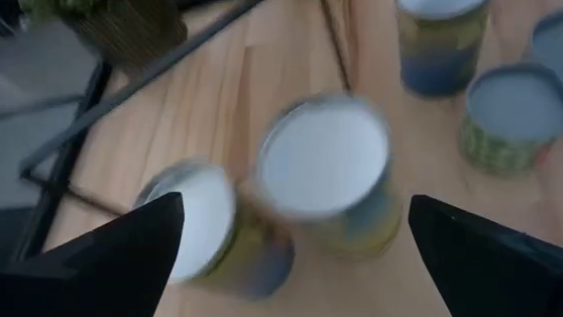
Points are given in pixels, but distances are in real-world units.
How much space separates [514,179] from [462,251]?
0.220 metres

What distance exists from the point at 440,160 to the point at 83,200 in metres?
0.283

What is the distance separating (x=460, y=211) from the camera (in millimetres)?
92

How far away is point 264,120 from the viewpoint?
372 mm

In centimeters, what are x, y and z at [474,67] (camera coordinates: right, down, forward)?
(17.0, -8.0, 28.8)

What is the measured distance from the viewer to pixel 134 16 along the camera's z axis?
41.5cm

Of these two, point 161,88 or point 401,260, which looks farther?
point 161,88

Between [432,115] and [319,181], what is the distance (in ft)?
0.655

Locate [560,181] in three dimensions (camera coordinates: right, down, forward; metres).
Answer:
(0.209, 0.017, 0.247)

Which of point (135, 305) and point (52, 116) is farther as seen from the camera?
point (52, 116)

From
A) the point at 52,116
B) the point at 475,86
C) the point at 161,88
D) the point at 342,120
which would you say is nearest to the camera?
the point at 342,120

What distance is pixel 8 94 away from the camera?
2.506 m

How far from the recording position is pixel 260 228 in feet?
0.630

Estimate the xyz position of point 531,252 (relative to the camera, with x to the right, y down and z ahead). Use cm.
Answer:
(5.1, 1.9, 6.8)

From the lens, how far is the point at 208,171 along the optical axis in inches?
7.03

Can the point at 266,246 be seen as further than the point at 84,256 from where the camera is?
Yes

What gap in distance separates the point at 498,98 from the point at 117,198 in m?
0.403

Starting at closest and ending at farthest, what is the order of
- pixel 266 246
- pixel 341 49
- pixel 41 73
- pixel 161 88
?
pixel 266 246 < pixel 341 49 < pixel 161 88 < pixel 41 73

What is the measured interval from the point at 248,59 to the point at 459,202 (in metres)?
0.299

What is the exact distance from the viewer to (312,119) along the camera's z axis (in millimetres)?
171

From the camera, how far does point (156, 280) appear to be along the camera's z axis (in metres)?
0.086

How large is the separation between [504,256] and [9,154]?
2762 millimetres

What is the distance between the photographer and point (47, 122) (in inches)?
83.64
